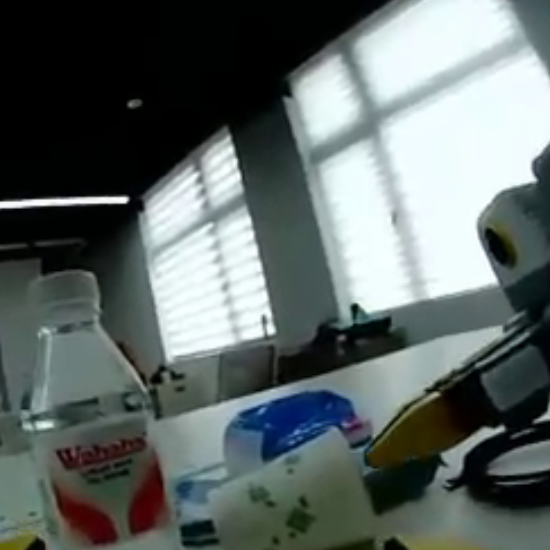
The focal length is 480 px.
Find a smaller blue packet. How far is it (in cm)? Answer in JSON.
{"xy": [293, 419], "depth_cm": 50.8}
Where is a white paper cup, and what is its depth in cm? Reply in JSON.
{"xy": [293, 503], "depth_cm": 25.2}
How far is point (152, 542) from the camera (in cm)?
18.4
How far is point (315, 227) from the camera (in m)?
3.499
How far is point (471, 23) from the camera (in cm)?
222.8
